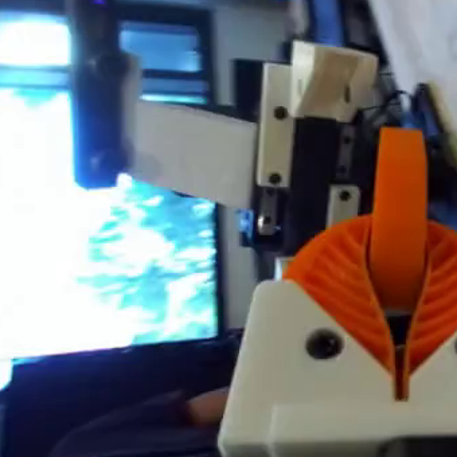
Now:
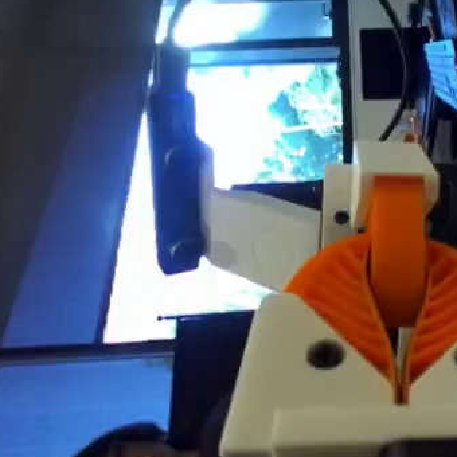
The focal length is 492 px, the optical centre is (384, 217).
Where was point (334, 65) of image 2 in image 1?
[198, 97]
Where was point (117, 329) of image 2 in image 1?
out of view
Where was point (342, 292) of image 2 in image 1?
on the gripper
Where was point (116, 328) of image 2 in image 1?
out of view
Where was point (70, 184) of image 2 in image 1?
out of view
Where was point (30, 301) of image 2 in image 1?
out of view
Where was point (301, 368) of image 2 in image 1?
on the gripper
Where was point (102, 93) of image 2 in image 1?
out of view
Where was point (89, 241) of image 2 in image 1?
out of view
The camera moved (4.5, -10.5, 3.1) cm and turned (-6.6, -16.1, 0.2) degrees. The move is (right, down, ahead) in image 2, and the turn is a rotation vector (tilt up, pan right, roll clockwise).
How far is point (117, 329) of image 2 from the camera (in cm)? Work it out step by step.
In image 1: out of view, so can't triangulate
Depth by eye ≈ 221.6 cm
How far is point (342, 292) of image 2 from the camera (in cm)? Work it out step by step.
In image 1: it moves with the camera, so can't triangulate
Depth by eye ≈ 13.3 cm
